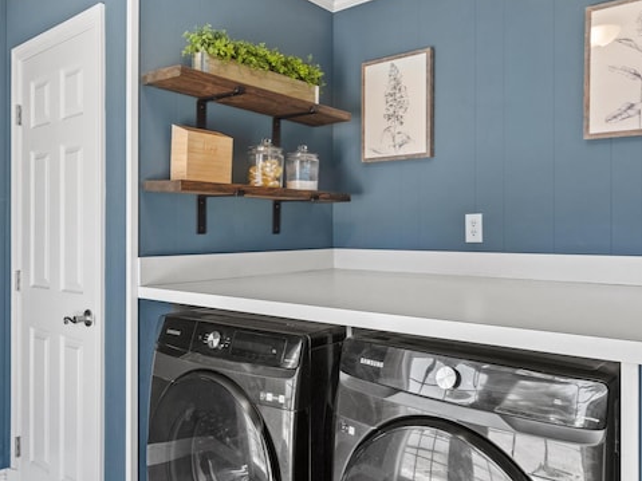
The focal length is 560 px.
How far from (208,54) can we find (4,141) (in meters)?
1.25

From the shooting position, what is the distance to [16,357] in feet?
8.31

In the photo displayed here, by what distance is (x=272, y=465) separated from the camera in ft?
4.77

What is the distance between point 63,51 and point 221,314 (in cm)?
126

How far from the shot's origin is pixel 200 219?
214cm

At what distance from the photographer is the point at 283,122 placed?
2.48 m

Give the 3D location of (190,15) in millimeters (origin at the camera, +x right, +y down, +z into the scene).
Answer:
(-487, -848, 2105)

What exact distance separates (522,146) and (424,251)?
1.95 feet

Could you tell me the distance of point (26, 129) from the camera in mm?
2467

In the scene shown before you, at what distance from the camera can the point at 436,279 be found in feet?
6.95

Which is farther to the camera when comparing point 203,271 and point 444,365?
point 203,271

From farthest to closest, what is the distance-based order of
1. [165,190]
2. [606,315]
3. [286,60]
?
[286,60], [165,190], [606,315]

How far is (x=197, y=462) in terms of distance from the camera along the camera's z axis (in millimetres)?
1684

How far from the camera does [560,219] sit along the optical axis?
1994mm

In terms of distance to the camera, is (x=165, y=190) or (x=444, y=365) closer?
(x=444, y=365)

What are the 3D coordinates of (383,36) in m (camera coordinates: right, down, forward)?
(0.29, -0.94, 2.52)

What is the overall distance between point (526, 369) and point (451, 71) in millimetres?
1547

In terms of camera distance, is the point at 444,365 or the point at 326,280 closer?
the point at 444,365

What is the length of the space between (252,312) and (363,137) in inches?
50.5

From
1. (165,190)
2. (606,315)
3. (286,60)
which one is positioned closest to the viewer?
(606,315)

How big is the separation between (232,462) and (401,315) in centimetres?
69

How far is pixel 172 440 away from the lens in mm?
1742

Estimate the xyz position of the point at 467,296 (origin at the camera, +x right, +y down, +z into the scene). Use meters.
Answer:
(0.41, 0.16, 1.55)
